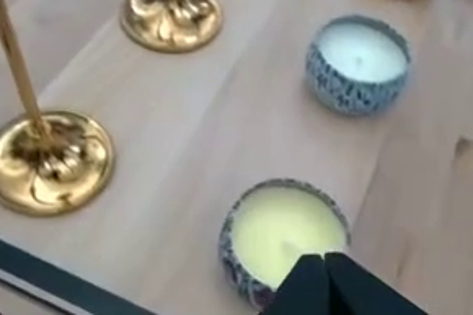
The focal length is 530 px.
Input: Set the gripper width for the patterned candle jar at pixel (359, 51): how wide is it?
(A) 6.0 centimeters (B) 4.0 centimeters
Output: A
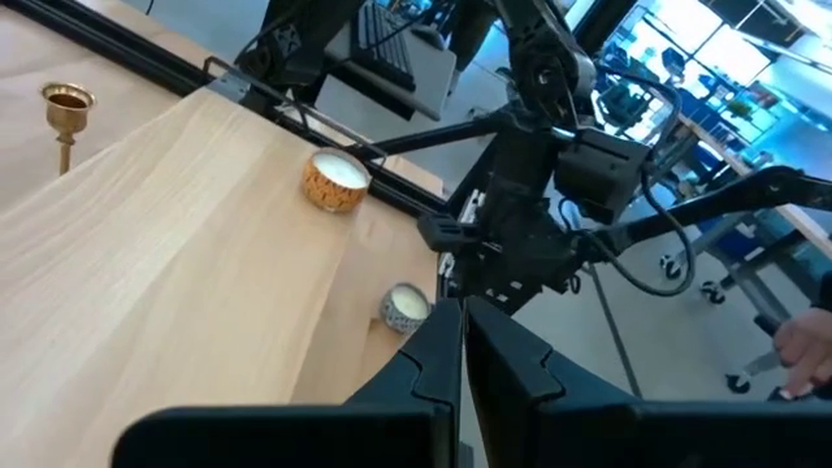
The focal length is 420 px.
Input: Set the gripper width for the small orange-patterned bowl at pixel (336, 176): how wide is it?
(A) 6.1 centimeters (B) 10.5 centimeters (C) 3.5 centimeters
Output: A
